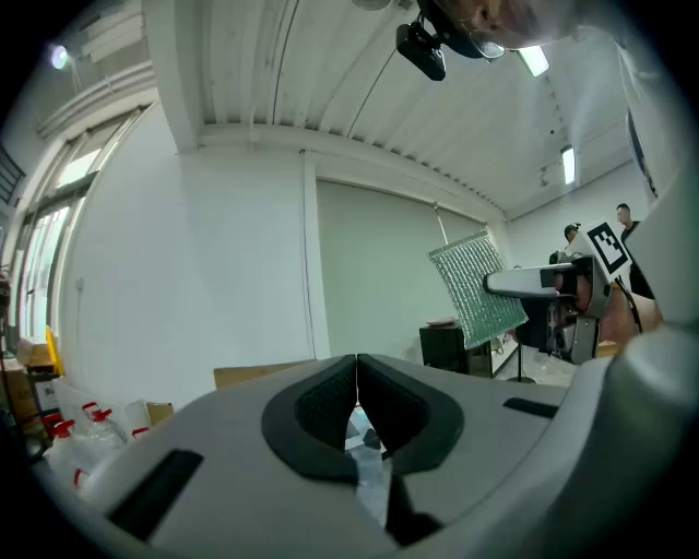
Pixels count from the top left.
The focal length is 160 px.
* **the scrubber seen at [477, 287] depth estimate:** 16.2 centimeters
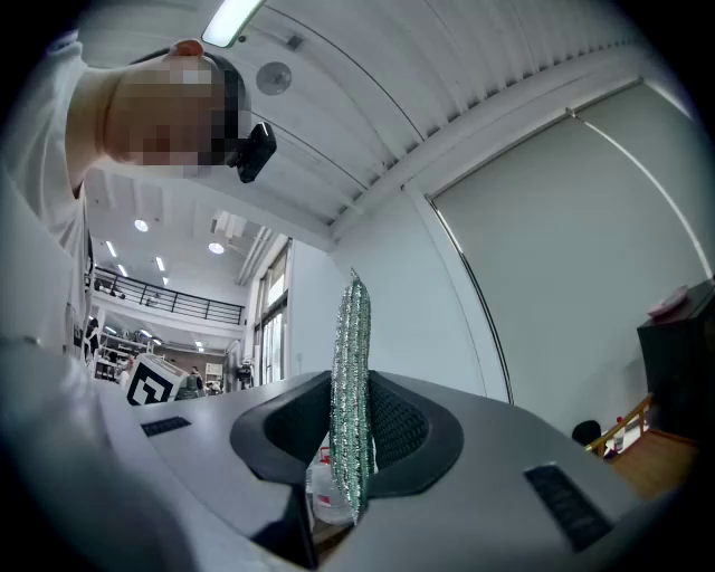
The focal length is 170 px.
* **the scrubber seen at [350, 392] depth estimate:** 8.1 centimeters
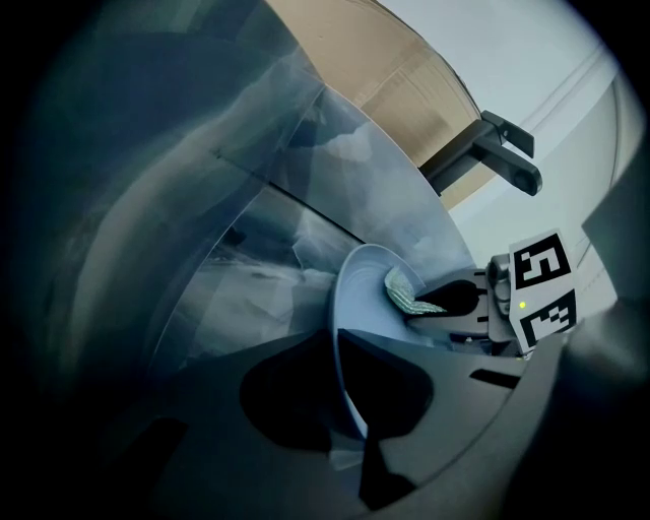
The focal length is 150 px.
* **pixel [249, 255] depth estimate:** 11.3 centimeters
